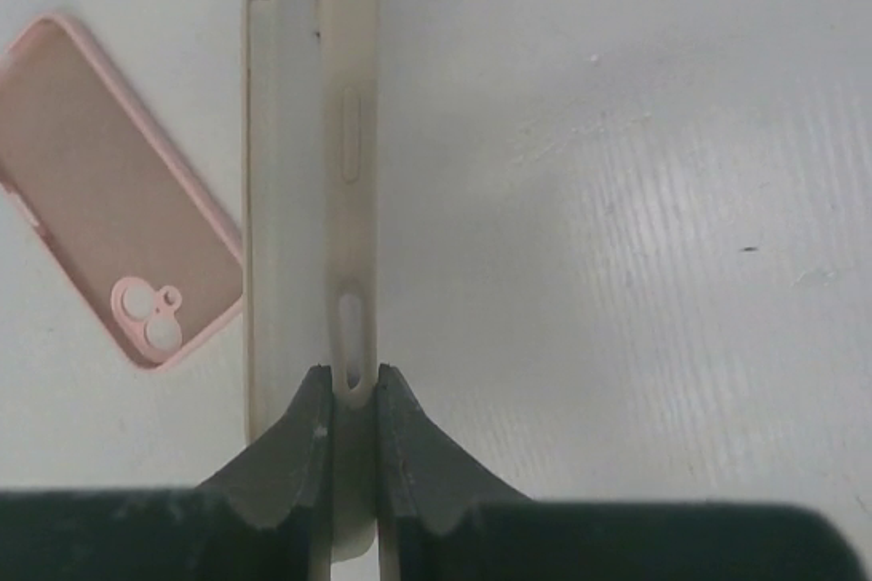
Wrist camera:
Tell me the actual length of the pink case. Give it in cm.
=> 15.1 cm
